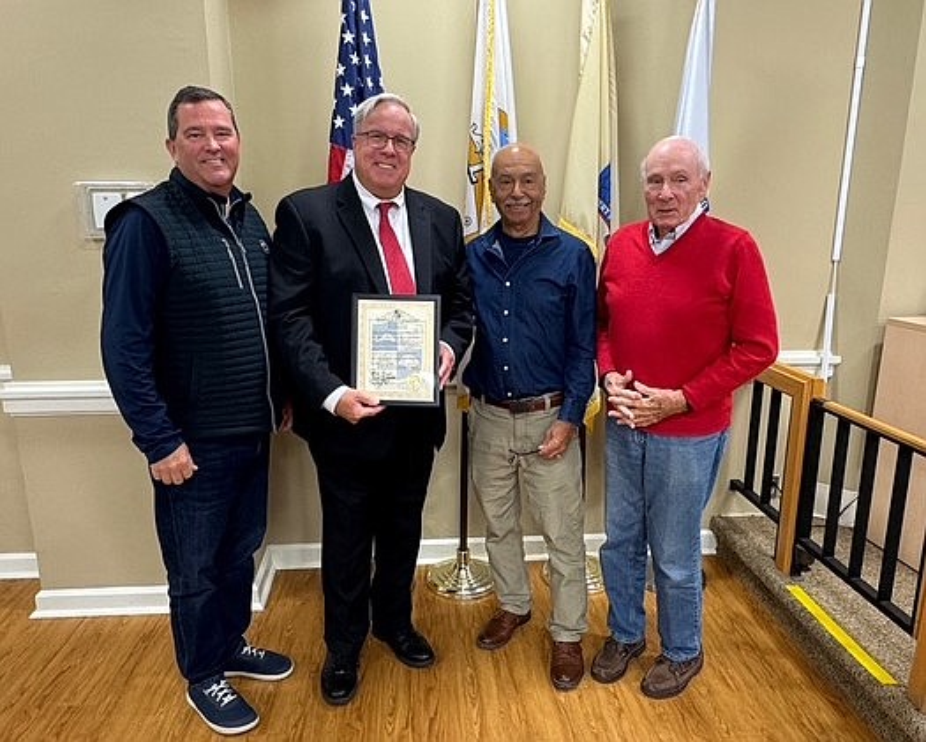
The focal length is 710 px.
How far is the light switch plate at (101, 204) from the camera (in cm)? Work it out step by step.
Edge pixels: (73, 184), (153, 184)
Actual size ≈ 24.1 cm
Apparent size = 153 - 73 = 80 px
Depth = focal length · actual size / apparent size = 710 · 24.1 / 80 = 213.9 cm
